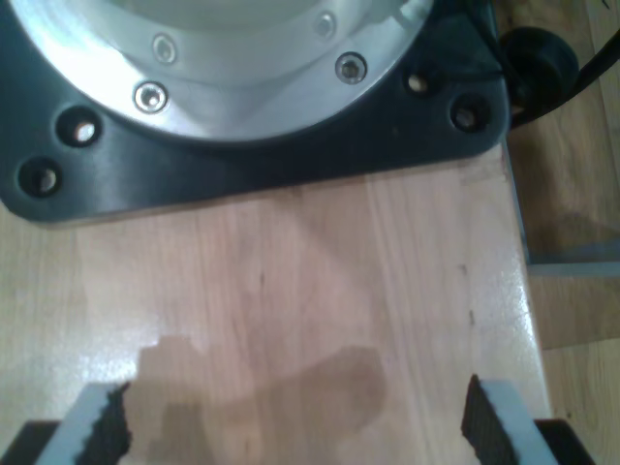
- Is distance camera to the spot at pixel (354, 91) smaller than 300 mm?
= yes
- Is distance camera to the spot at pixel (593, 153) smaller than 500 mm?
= no
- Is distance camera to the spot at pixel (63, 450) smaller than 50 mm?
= no
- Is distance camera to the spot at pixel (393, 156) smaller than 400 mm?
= yes
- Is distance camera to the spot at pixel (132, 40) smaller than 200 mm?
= yes
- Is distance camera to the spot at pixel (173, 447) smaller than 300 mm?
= yes
